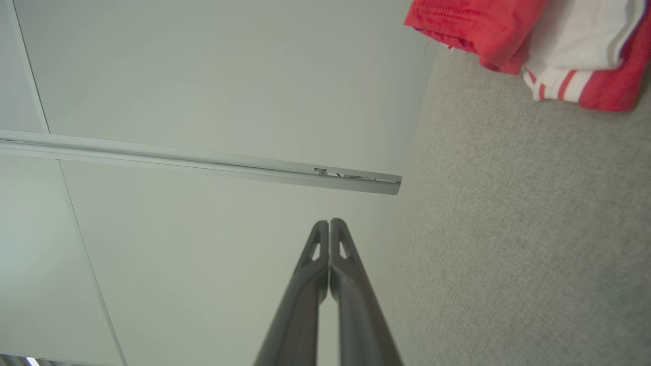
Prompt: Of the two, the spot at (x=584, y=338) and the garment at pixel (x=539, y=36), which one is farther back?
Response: garment at pixel (x=539, y=36)

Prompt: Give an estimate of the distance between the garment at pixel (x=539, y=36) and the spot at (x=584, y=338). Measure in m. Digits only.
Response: 0.194

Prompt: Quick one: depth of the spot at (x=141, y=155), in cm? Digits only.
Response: 69.9

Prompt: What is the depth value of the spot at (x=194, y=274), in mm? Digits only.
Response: 871

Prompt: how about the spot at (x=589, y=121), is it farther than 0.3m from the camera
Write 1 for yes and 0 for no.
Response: 0

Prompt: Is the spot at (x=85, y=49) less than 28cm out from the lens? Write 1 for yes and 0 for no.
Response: 0

